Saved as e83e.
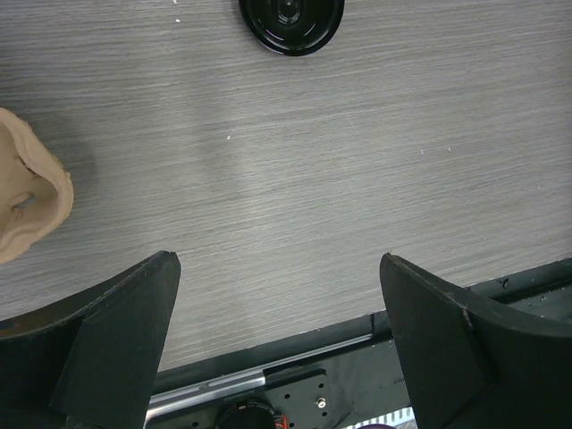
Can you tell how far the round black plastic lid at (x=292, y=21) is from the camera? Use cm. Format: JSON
{"result_cm": 29.8}
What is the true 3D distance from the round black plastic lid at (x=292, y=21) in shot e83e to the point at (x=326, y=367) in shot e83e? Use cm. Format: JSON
{"result_cm": 35.7}
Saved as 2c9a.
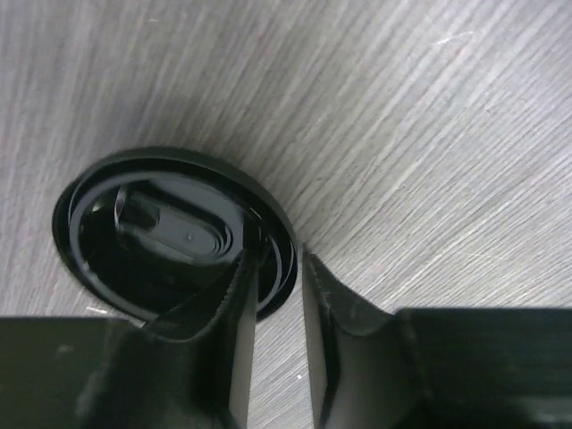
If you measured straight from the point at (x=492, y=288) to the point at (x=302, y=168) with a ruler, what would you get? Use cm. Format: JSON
{"result_cm": 9.9}
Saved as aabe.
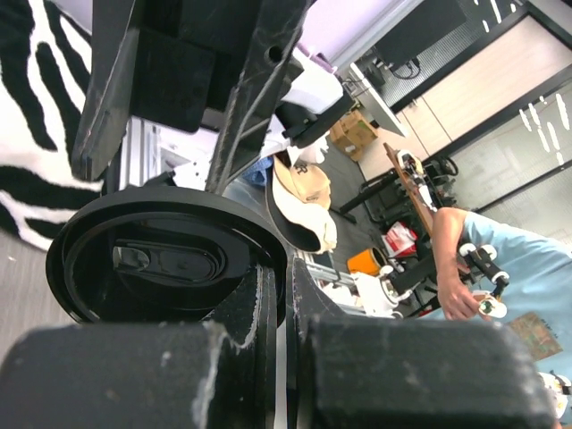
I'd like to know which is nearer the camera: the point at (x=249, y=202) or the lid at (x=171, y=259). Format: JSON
{"result": "lid at (x=171, y=259)"}
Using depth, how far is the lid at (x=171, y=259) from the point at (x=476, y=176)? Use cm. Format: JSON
{"result_cm": 444.1}
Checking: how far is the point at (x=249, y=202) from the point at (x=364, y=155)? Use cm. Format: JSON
{"result_cm": 391.0}
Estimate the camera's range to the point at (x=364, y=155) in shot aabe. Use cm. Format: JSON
{"result_cm": 463.7}
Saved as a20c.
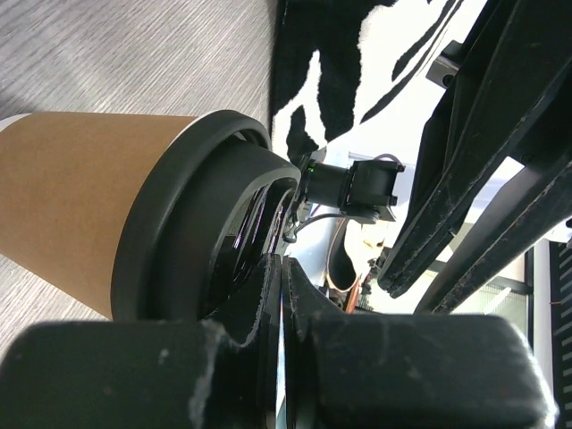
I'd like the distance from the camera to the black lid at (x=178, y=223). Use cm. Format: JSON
{"result_cm": 9.6}
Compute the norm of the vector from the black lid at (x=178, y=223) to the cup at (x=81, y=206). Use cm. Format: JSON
{"result_cm": 3.3}
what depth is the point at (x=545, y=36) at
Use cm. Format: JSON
{"result_cm": 8.1}
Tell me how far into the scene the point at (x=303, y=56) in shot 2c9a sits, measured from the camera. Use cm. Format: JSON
{"result_cm": 10.8}
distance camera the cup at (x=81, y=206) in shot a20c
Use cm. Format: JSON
{"result_cm": 10.3}
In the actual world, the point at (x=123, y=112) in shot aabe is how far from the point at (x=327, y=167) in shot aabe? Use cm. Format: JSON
{"result_cm": 398.4}
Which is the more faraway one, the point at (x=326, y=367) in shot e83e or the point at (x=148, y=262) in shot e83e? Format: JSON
{"result": "point at (x=326, y=367) in shot e83e"}
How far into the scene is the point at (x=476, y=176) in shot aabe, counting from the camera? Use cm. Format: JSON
{"result_cm": 396.7}
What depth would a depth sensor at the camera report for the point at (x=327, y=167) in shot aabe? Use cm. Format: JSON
{"result_cm": 407.8}
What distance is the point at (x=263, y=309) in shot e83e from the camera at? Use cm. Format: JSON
{"result_cm": 36.5}
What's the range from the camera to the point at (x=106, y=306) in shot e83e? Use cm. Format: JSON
{"result_cm": 8.8}
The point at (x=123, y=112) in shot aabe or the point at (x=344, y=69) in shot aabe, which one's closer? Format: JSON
{"result": "point at (x=123, y=112) in shot aabe"}
